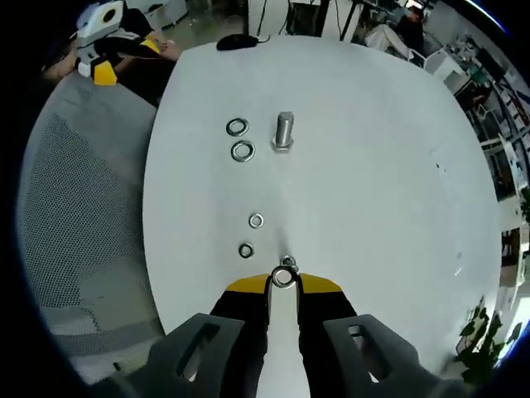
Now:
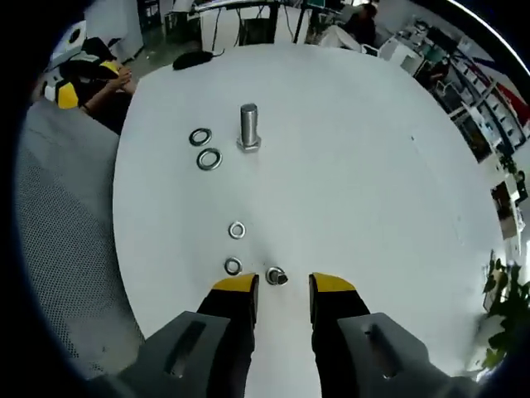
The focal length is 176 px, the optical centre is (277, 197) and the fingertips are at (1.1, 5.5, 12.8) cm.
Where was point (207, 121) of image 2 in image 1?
[245, 111]
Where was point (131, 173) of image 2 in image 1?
[165, 151]
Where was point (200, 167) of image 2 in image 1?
[233, 158]
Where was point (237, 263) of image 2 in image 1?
[250, 248]
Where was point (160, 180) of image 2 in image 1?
[193, 162]
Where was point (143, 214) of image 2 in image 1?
[173, 191]
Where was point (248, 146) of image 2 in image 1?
[281, 147]
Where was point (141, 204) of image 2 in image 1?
[172, 181]
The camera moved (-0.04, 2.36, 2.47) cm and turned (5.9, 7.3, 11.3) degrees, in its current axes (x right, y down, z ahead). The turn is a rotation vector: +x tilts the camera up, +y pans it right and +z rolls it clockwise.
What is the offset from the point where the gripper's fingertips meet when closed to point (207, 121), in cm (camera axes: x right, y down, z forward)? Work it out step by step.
Match in image 1: (245, 111)
Lens distortion: too large to triangulate
Depth by eye ≈ 24.9 cm
Right of the camera ≈ -11.3 cm
Down from the camera ≈ -12.3 cm
From the fingertips = (right, down, depth) - fingertips = (-11.3, -12.3, 24.9) - (1.1, 5.5, 12.8) = (-12.4, -17.8, 12.1) cm
Between the fingers? no
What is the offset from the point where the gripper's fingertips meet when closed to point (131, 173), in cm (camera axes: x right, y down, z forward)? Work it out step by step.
Match in image 1: (165, 151)
Lens distortion: too large to triangulate
Depth by eye ≈ 20.2 cm
Right of the camera ≈ -22.9 cm
Down from the camera ≈ -3.7 cm
From the fingertips = (right, down, depth) - fingertips = (-22.9, -3.7, 20.2) - (1.1, 5.5, 12.8) = (-24.0, -9.2, 7.4) cm
Between the fingers? no
